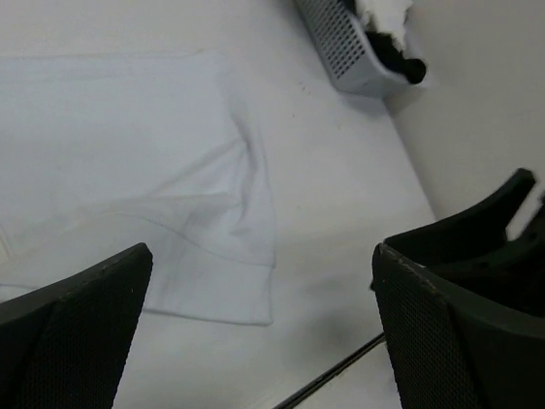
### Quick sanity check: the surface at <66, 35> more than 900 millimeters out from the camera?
No.

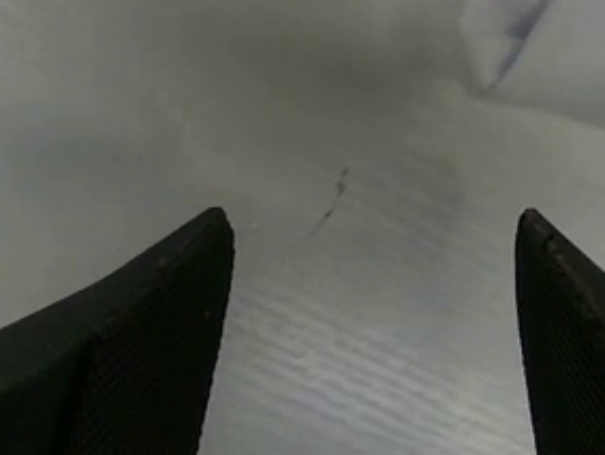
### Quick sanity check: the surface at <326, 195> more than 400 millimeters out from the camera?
No.

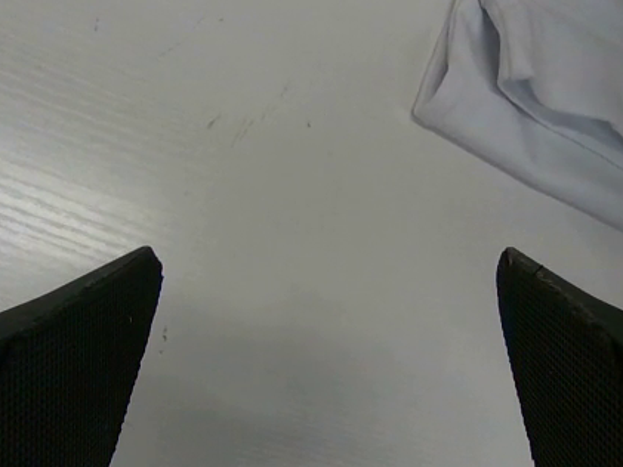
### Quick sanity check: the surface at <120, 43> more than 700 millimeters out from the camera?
No.

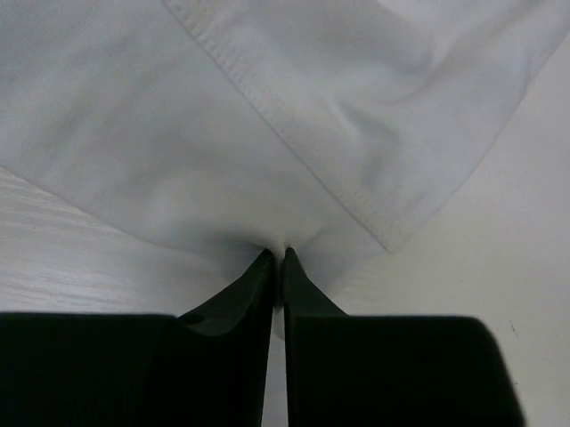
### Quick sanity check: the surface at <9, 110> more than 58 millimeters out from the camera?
Yes.

